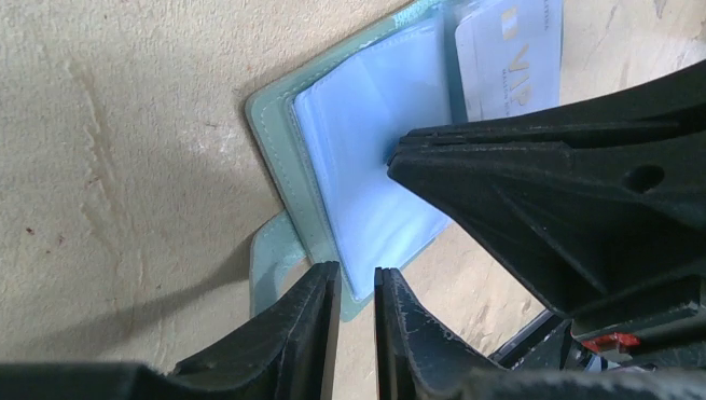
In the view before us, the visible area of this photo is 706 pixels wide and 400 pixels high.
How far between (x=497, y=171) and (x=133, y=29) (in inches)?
3.98

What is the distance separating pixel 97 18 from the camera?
0.10 meters

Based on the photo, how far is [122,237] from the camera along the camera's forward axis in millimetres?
121

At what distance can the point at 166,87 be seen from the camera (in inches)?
4.51

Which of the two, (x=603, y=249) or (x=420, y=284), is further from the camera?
(x=420, y=284)

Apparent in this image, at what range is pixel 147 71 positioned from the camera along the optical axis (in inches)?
4.34

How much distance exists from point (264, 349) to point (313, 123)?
7.8cm

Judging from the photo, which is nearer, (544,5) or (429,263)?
(544,5)

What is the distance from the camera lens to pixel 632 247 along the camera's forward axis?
0.438ft

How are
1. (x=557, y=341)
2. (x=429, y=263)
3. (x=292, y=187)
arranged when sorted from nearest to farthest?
(x=292, y=187)
(x=429, y=263)
(x=557, y=341)

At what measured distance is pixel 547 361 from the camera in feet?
1.41

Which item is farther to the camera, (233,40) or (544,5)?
(544,5)

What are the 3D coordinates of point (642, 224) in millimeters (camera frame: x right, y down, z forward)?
(83, 7, 127)

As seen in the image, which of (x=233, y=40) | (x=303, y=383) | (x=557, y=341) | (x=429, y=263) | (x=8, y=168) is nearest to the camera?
(x=303, y=383)

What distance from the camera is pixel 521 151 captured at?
5.25 inches

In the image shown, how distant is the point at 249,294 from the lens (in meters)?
0.16

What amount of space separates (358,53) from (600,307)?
0.11 metres

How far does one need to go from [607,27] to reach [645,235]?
0.19 m

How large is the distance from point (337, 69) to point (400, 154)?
3.6 cm

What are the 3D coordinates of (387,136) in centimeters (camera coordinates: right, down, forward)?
(1.3, -2.3, 16.5)

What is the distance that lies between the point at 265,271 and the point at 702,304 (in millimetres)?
124

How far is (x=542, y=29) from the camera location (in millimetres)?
186

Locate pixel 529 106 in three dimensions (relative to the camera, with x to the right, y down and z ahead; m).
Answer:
(0.079, -0.042, 0.201)
